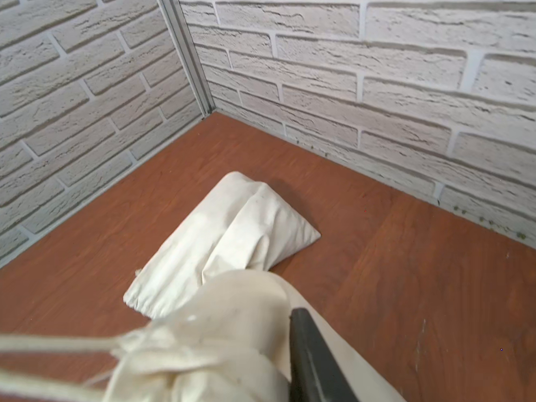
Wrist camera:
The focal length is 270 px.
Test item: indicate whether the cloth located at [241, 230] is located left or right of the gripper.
Left.
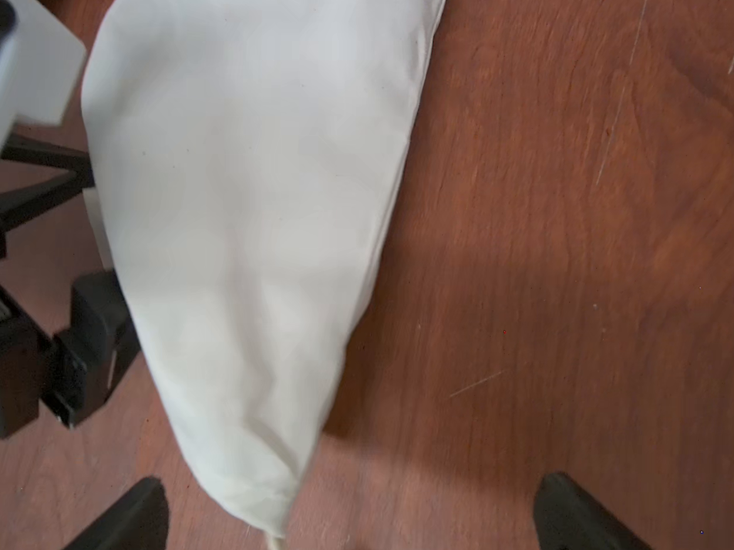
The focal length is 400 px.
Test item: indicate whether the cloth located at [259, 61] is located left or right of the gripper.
Left.
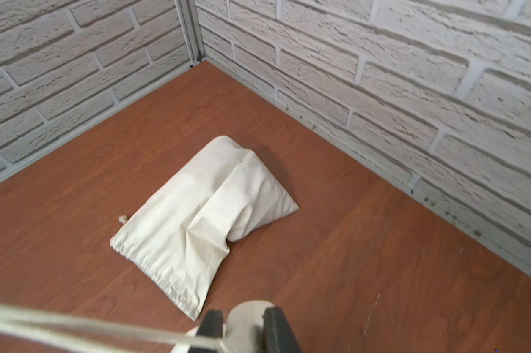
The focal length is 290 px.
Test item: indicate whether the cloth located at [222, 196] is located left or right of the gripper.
Left.
